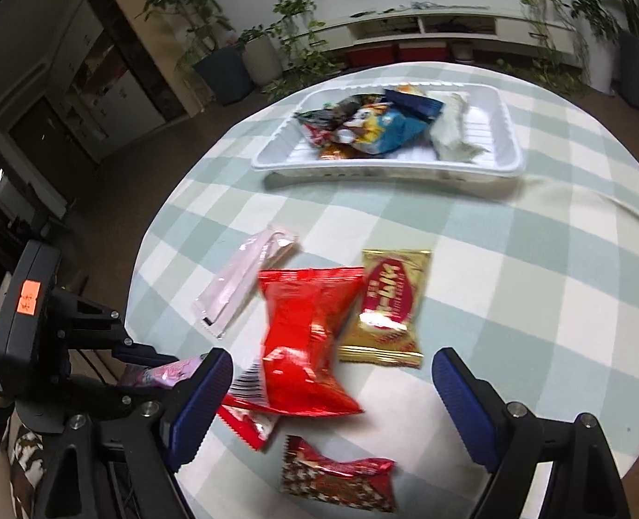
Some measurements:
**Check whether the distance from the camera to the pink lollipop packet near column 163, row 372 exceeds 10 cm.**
Yes.

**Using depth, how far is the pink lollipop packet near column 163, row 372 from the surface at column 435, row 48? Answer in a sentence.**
From the pink lollipop packet near column 163, row 372 to the surface at column 435, row 48 it is 228.4 cm.

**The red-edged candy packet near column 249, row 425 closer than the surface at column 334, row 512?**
No.

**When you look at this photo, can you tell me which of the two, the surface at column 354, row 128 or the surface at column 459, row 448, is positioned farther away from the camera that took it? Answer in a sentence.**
Given the surface at column 354, row 128 and the surface at column 459, row 448, the farther one from the lens is the surface at column 354, row 128.

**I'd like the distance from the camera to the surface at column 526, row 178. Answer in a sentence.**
The distance between the lens and the surface at column 526, row 178 is 19.9 cm.

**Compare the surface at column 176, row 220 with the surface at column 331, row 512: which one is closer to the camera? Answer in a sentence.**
Of the surface at column 331, row 512 and the surface at column 176, row 220, the one nearer the lens is the surface at column 331, row 512.

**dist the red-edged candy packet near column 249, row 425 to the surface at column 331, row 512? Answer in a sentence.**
The vector from the red-edged candy packet near column 249, row 425 to the surface at column 331, row 512 has a length of 7.6 cm.

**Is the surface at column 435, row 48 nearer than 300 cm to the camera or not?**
Yes.

